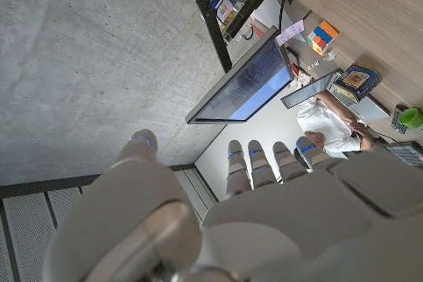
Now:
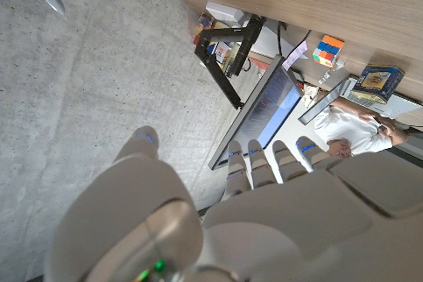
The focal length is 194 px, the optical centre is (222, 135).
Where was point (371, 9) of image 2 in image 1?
[362, 2]
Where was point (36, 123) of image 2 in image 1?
[12, 28]
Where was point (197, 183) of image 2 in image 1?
[175, 139]
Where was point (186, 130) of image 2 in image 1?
[174, 84]
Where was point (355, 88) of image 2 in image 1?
[336, 82]
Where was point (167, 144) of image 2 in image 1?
[152, 93]
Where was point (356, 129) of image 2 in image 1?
[334, 127]
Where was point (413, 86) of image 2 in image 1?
[386, 94]
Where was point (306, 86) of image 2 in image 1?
[300, 72]
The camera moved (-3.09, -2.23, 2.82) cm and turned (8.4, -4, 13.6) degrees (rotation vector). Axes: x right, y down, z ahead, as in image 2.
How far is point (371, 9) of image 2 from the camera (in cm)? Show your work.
Match in image 1: (362, 2)
Lens distortion: small, but non-square pixels can throw off triangulation
Depth ≈ 31.3 cm
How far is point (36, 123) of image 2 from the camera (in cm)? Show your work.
Match in image 1: (12, 28)
Lens distortion: small, but non-square pixels can throw off triangulation
Depth ≈ 77.6 cm
